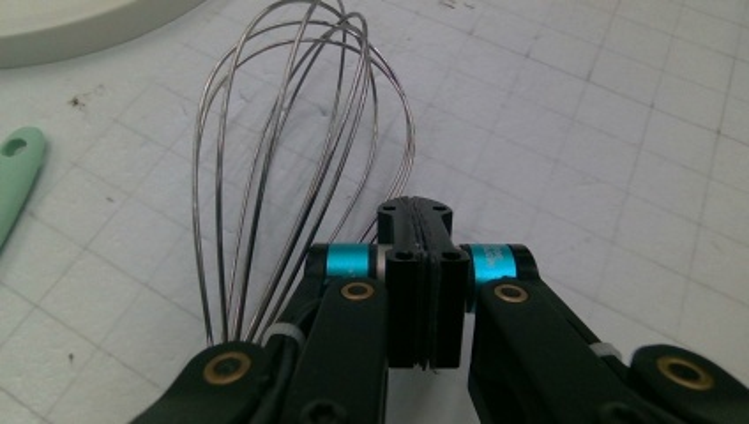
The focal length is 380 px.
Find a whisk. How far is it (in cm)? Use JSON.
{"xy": [281, 172], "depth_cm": 12.7}
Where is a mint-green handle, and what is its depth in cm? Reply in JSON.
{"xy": [22, 147], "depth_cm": 12.6}
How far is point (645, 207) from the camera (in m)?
0.125
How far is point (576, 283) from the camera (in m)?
0.115
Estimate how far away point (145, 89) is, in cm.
13.9
